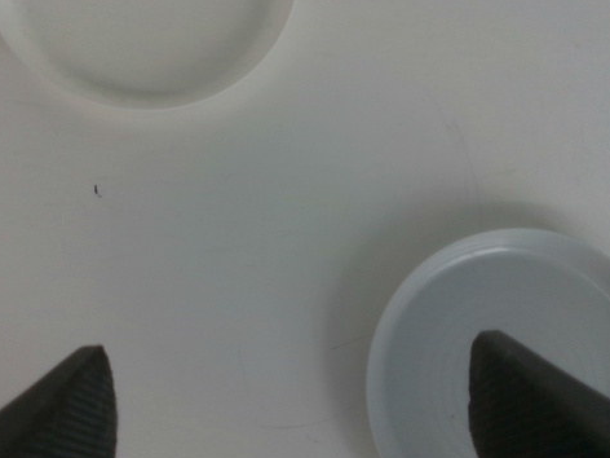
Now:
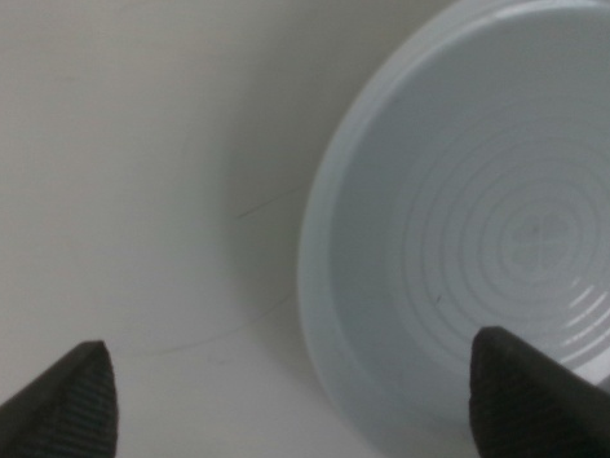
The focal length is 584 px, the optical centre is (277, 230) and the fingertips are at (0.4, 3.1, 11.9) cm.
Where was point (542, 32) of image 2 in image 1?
[500, 262]
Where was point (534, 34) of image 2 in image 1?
[496, 262]
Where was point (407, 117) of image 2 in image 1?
[428, 302]
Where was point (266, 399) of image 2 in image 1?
out of view
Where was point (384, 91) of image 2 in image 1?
[415, 287]
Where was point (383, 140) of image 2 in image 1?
[414, 314]
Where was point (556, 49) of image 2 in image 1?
[509, 271]
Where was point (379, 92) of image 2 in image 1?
[411, 287]
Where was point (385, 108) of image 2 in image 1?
[415, 296]
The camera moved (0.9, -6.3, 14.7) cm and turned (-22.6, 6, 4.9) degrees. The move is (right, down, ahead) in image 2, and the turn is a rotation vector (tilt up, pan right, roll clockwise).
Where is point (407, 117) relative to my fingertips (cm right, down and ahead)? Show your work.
In image 1: (428, 302)
Lens distortion: small
Corrected for the turn = (428, 302) rotated by (22.6, -6, -4.9) degrees = (363, 57)
Parallax in y = 57 - 117 = -60 px
Pixels from centre = 57 - 230 = -173 px
Depth = (focal length * move down - pixels from centre * move ahead) / parallax = (584 * (-6.3) - (-173) * 14.7) / (-60) = (-3679.2 - (-2543.1)) / (-60) = -1136.1 / (-60) = 18.9 cm
Right of the camera = (x - centre x) * depth / focal length = (407 - 277) * 18.9 / 584 = 4.2 cm
Down from the camera = (y - centre y) * depth / focal length = (117 - 230) * 18.9 / 584 = -3.7 cm
From the fingertips = (right, down, depth) - fingertips = (4.2, -3.7, 18.9) - (0.4, 3.1, 11.9) = (3.8, -6.8, 7.0) cm
If I closed now, would that point be between the fingertips? no
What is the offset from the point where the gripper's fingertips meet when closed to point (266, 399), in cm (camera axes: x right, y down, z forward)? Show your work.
In image 1: out of view, so can't triangulate
Estimated depth: about 20.6 cm
Right of the camera = (x - centre x) * depth / focal length = (266 - 277) * 20.6 / 584 = -0.4 cm
Down from the camera = (y - centre y) * depth / focal length = (399 - 230) * 20.6 / 584 = 6.0 cm
From the fingertips = (right, down, depth) - fingertips = (-0.4, 6.0, 20.6) - (0.4, 3.1, 11.9) = (-0.8, 2.9, 8.7) cm
If I closed now, would that point be between the fingertips? no
